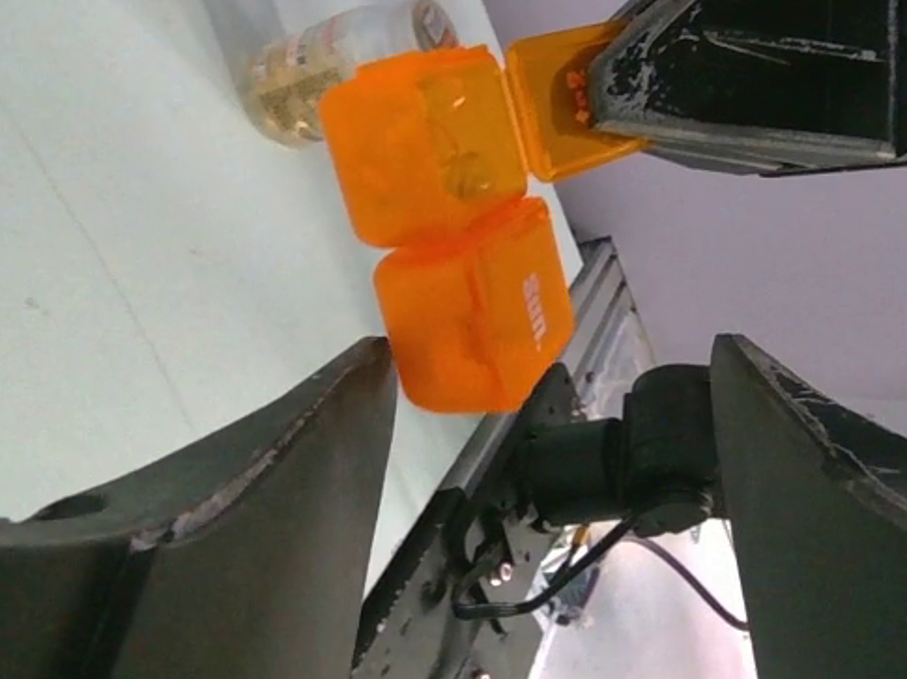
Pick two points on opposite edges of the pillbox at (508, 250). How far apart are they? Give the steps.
True size ≈ 5.4 cm
Edges: (460, 49), (539, 377)
Size in pixels = √((539 - 460)² + (377 - 49)²) = 337 px
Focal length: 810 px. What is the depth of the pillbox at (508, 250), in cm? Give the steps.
Distance from the camera = focal length × true size / size in pixels = 810 × 5.4 / 337 = 13.0 cm
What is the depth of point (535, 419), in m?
0.54
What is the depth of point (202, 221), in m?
0.33
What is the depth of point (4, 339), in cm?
24.9
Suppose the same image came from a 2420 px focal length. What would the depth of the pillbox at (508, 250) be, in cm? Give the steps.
Distance from the camera = focal length × true size / size in pixels = 2420 × 5.4 / 337 = 38.8 cm
